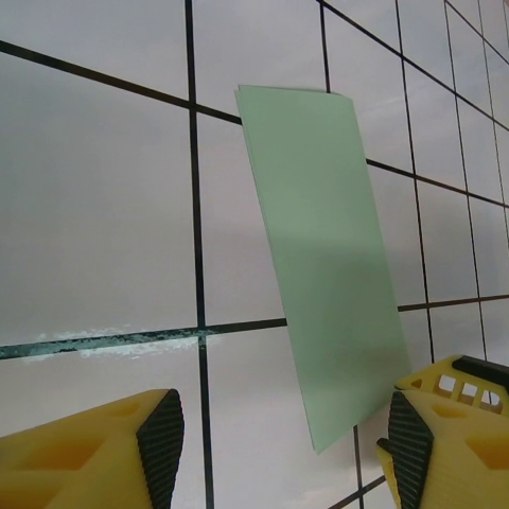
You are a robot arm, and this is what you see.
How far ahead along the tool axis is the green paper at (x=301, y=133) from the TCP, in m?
The green paper at (x=301, y=133): 0.176 m.
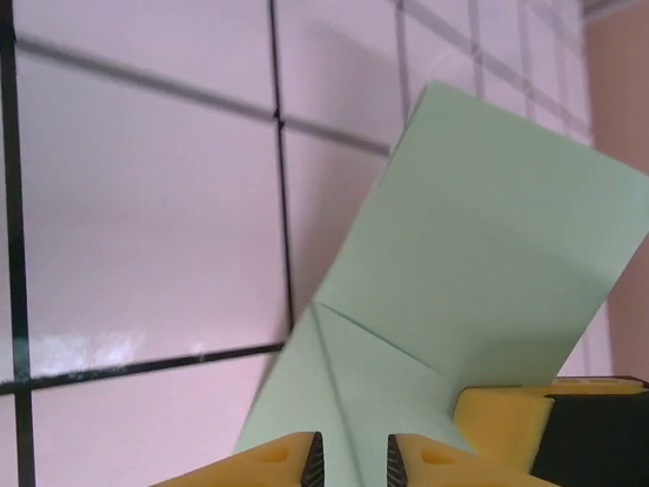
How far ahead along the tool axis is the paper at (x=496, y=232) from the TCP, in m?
The paper at (x=496, y=232): 0.093 m.
